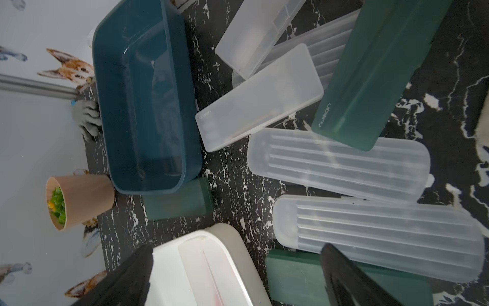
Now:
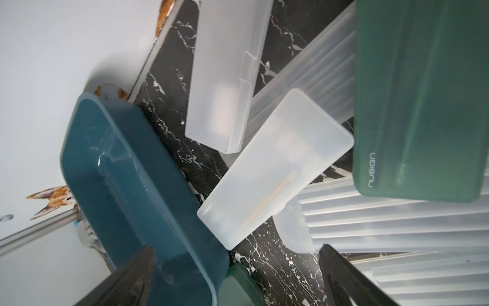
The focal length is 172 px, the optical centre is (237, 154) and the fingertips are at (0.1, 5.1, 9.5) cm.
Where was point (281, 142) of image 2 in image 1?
[278, 82]
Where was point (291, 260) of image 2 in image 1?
[246, 185]
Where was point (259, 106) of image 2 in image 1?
[274, 56]
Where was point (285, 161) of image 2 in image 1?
[275, 98]
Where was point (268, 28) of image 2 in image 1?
[306, 3]
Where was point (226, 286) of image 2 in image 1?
[189, 188]
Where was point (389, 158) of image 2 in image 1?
[337, 110]
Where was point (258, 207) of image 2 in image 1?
[242, 128]
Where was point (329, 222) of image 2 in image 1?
[284, 157]
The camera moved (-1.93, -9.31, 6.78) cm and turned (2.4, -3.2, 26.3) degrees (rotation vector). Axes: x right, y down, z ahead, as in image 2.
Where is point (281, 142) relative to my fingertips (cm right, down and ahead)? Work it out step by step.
Same point in image 1: (278, 82)
Lens distortion: small, but non-square pixels can throw off triangulation
Depth by eye: about 17.0 cm
Right of the camera = (x - centre x) * depth / focal length = (281 - 237) * 17.0 / 172 = 4.3 cm
Down from the camera = (y - centre y) * depth / focal length = (142 - 154) * 17.0 / 172 = -1.2 cm
Offset = (right, down, depth) - fingertips = (4.3, -1.2, 17.0) - (0.1, 5.1, 9.5) = (4.2, -6.3, 7.5) cm
Between the fingers? no
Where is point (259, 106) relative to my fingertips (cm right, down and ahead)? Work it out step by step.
Same point in image 1: (274, 56)
Lens distortion: small, but non-square pixels can throw off triangulation
Depth by eye: about 20.0 cm
Right of the camera: about 2.6 cm
Down from the camera: about -5.3 cm
Offset = (right, down, depth) - fingertips = (2.6, -5.3, 20.0) - (0.1, 5.1, 9.5) = (2.5, -10.4, 10.5) cm
Between the fingers? no
